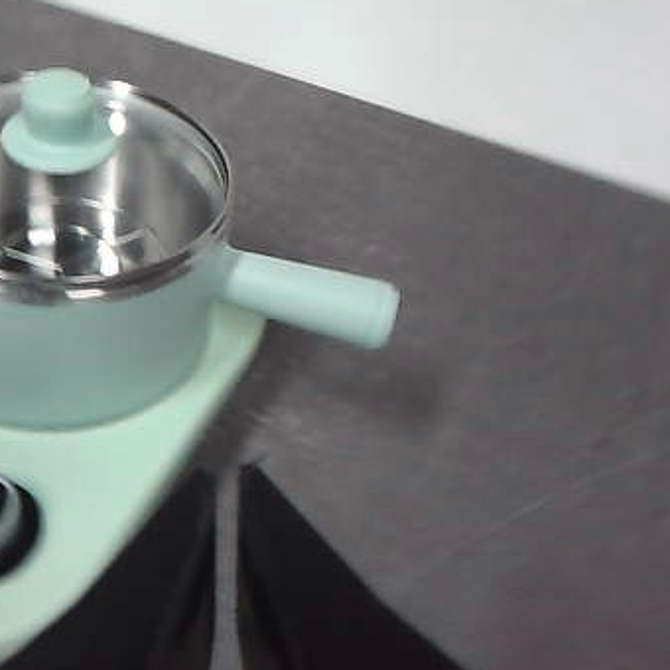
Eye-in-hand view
Relative to the jaws, the side-to-side position of the lid at (2, 188) is 10.8 cm to the left.
The z-distance from the camera to the lid at (2, 188) is 43.7 cm.
